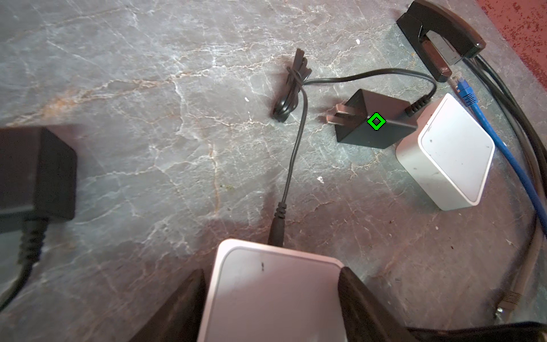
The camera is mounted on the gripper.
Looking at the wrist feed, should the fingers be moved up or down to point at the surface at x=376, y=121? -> In the picture, up.
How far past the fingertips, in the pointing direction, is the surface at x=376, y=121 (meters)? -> 0.072 m.
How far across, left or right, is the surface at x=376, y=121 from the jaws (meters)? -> About 0.075 m to the right.
